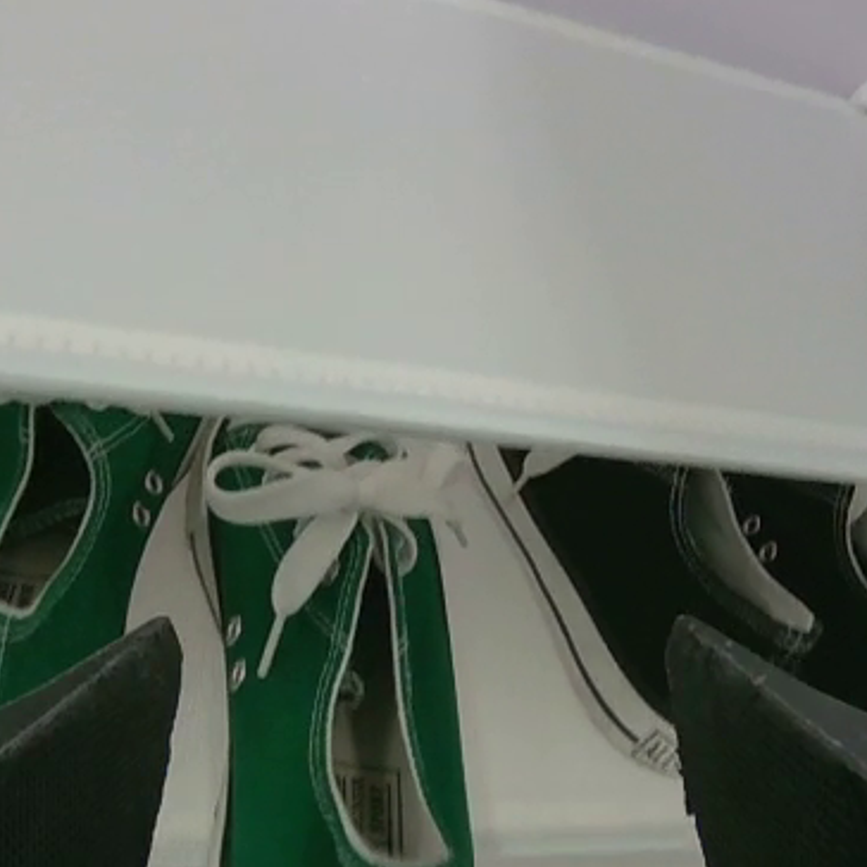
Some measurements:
Q1. If the picture were mirrored top-to-bottom, would the black shoe at (630, 544) then sit nearer the bottom edge than the green shoe at (344, 837)?
A) no
B) yes
A1. B) yes

Q2. Counting items across the picture from one side, which side, left or right, should you count from for the green shoe at (344, 837) to be counted before the black shoe at (630, 544)?
A) right
B) left
A2. B) left

Q3. If the green shoe at (344, 837) started tipping sideways toward the black shoe at (630, 544), which side of the green shoe at (344, 837), right or left as the camera sees it, would need a brace?
A) left
B) right
A3. B) right

Q4. If you index the photo as a matrix with rows counted from the top, does the green shoe at (344, 837) sit in a later row than the black shoe at (630, 544)?
A) yes
B) no
A4. A) yes

Q5. A helper must lay a rope straight from the camera to one object. Which requires the longest rope, the black shoe at (630, 544) or the green shoe at (344, 837)?
A) the green shoe
B) the black shoe
A5. B) the black shoe

